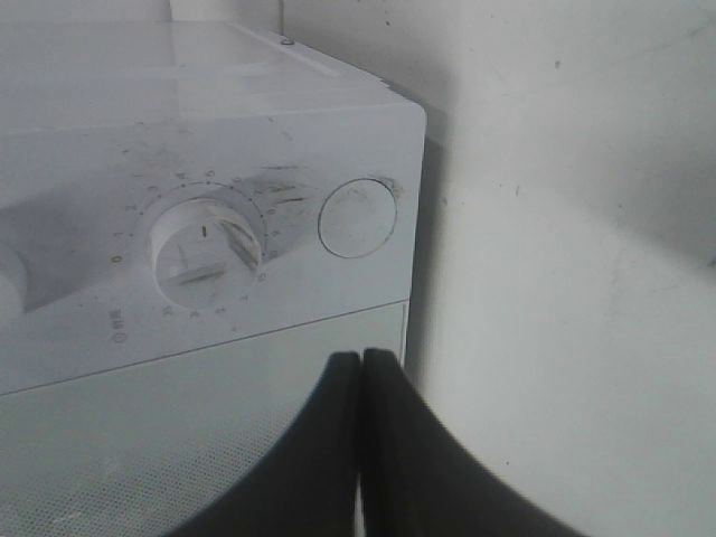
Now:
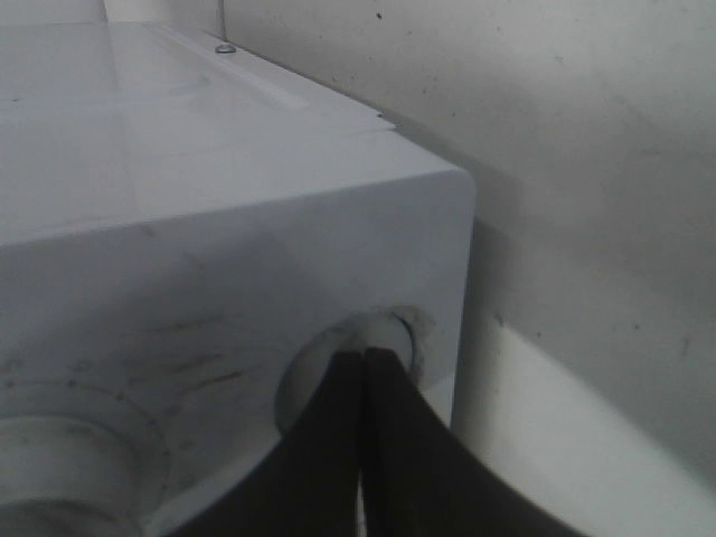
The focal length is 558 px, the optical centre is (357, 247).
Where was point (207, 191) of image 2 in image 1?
[293, 106]
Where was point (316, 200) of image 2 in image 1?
[343, 113]
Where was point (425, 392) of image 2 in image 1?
[398, 233]
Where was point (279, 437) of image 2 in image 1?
[318, 240]
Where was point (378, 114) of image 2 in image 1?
[380, 80]
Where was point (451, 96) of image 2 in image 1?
[424, 72]
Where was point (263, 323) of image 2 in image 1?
[315, 174]
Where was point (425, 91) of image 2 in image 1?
[411, 69]
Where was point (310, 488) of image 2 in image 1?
on the gripper
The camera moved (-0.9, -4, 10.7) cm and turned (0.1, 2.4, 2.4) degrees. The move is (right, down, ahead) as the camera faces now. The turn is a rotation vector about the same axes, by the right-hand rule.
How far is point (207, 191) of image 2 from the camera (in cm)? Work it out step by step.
In image 1: (293, 106)
Lens distortion: small
Without the rotation = (293, 106) rotated by (-0.1, -2.4, -2.4) degrees = (263, 110)
Parallax in y = 110 - 191 = -81 px
Pixels from centre = 110 - 247 = -137 px
Depth = (focal length × move down - pixels from centre × move ahead) / parallax = (558 × (-4) - (-137) × 10.7) / (-81) = (-2232 - (-1465.9)) / (-81) = -766.1 / (-81) = 9.5 cm
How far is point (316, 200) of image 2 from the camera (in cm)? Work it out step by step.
In image 1: (343, 113)
Lens distortion: small
Without the rotation = (343, 113) rotated by (-0.1, -2.4, -2.4) degrees = (314, 115)
Parallax in y = 115 - 200 = -85 px
Pixels from centre = 115 - 247 = -132 px
Depth = (focal length × move down - pixels from centre × move ahead) / parallax = (558 × (-4) - (-132) × 10.7) / (-85) = (-2232 - (-1412.4)) / (-85) = -819.6 / (-85) = 9.6 cm
